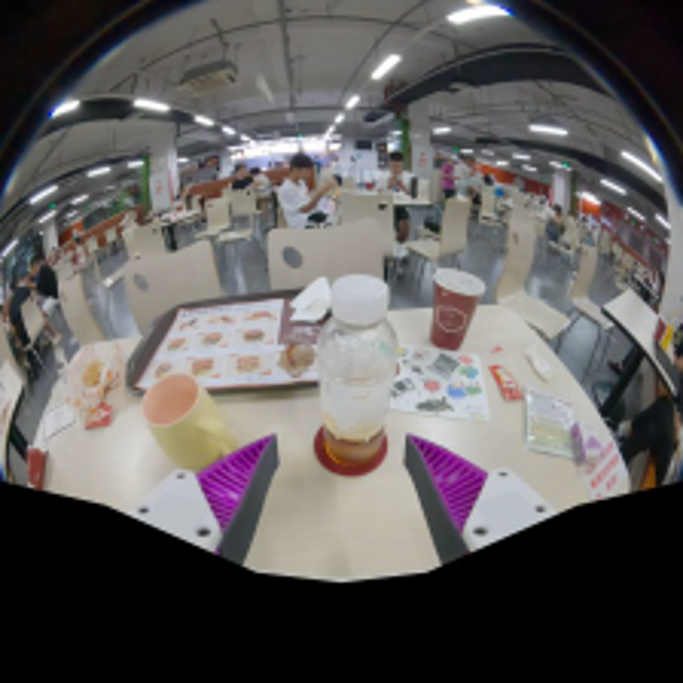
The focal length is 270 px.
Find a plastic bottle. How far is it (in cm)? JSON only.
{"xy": [358, 349], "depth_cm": 18.6}
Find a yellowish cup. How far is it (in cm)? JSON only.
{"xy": [169, 400], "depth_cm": 27.6}
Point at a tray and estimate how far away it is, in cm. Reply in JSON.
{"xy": [291, 333], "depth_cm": 48.0}
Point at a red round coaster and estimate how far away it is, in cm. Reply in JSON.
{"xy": [321, 452], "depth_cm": 29.7}
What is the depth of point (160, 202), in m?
5.286
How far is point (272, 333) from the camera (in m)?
0.480
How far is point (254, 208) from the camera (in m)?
3.101
